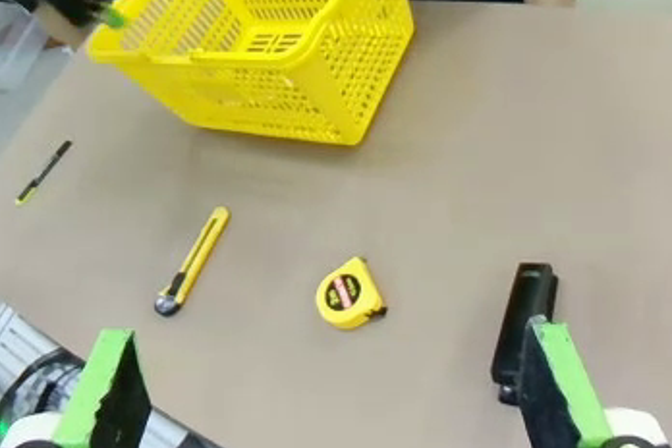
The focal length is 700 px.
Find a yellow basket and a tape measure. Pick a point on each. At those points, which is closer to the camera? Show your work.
Yellow basket: pixel (271, 28), depth ≈ 100.1 cm
Tape measure: pixel (348, 298), depth ≈ 65.1 cm
Depths: 65.1 < 100.1
Closer to the camera: tape measure
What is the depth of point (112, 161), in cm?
99.5
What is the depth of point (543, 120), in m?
0.70
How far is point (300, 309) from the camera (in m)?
0.69
